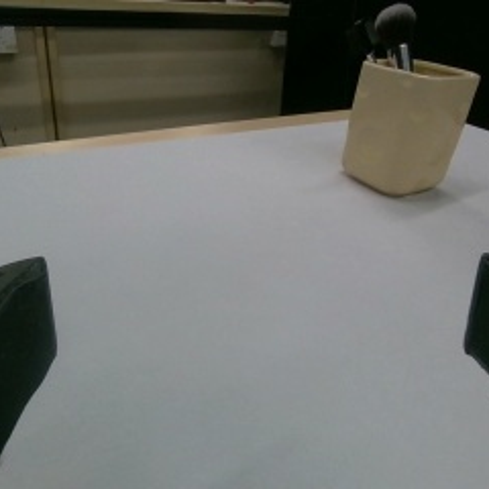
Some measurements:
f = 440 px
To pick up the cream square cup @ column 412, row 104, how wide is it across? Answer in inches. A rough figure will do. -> approximately 4in
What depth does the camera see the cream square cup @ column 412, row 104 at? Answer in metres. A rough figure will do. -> approximately 0.36m
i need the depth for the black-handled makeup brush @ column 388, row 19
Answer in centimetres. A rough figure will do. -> approximately 38cm
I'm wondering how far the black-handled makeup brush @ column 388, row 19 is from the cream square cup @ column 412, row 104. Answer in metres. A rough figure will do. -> approximately 0.08m
